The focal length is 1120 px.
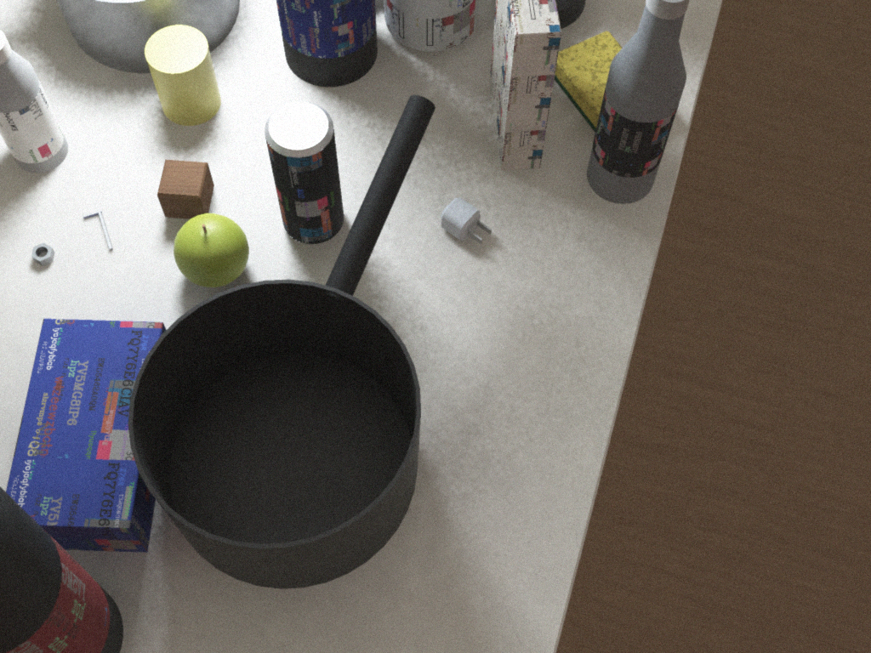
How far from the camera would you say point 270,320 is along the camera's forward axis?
856 mm

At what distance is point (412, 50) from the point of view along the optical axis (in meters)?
1.061

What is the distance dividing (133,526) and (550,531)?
306 millimetres

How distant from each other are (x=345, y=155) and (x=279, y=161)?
15.5cm

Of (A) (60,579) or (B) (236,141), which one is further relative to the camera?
(B) (236,141)

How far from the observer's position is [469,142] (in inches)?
39.84

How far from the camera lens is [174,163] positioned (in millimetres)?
953

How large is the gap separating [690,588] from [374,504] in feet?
3.821

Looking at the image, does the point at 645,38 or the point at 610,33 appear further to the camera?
the point at 610,33

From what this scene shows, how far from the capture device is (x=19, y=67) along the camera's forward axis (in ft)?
2.951

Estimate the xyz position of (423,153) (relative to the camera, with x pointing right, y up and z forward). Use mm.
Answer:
(-11, 156, 1006)

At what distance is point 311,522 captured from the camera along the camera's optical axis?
0.843 metres

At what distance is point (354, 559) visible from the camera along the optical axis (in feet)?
2.642

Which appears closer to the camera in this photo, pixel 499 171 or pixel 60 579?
pixel 60 579

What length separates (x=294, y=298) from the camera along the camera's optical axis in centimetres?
82.9

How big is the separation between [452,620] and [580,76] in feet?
1.637

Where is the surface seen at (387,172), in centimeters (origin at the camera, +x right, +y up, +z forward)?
(-3.6, 11.5, 83.5)
